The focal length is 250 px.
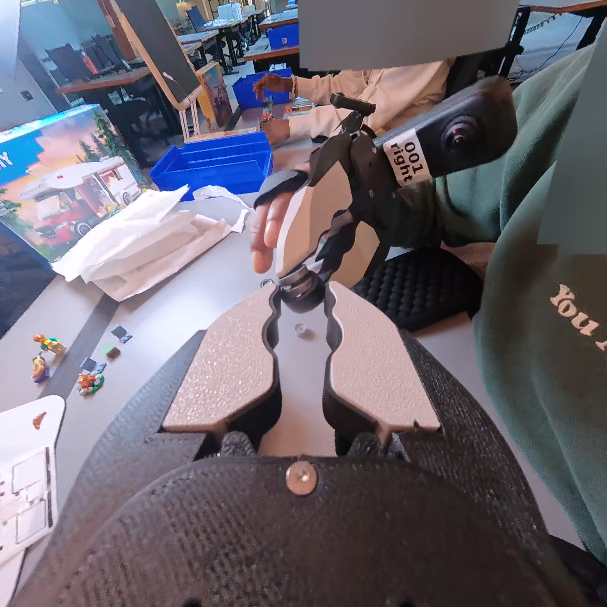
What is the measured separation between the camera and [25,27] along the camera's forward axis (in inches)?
125.06

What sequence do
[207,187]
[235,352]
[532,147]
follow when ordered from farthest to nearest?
1. [207,187]
2. [532,147]
3. [235,352]

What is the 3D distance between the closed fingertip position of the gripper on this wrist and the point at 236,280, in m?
0.34

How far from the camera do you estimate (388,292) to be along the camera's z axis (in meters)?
0.37

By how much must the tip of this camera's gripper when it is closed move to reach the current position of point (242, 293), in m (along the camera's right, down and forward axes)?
(-0.105, -0.009, 0.293)

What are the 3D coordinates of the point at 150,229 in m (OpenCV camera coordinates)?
(-0.285, -0.136, 0.473)

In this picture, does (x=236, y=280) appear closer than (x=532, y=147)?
No

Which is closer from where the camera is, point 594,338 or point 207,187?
point 594,338

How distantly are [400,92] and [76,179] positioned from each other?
0.92 metres

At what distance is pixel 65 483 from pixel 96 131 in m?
0.59

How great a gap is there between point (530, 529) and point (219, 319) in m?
0.10

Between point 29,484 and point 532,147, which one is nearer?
point 532,147

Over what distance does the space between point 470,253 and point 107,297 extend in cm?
64.1

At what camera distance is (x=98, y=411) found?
0.34 meters

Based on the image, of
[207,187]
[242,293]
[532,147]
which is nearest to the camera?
[532,147]

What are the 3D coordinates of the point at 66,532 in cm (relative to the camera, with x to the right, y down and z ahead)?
(-4.2, 4.1, 4.6)

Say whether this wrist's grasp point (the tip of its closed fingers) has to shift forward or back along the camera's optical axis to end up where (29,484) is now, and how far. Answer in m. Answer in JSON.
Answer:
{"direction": "forward", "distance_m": 0.139}

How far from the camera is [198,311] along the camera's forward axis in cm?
42.4

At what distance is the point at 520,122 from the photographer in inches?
10.00

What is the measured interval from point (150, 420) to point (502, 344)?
0.31 m

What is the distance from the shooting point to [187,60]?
957 millimetres

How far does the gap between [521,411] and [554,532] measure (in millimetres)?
94

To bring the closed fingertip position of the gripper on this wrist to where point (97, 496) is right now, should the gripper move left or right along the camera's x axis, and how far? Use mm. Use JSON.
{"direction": "left", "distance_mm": 40}

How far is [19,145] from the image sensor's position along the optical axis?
0.42 metres

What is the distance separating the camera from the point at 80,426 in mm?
325

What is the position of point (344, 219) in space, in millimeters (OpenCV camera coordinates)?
(32, -65, 199)

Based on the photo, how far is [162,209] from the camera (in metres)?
0.47
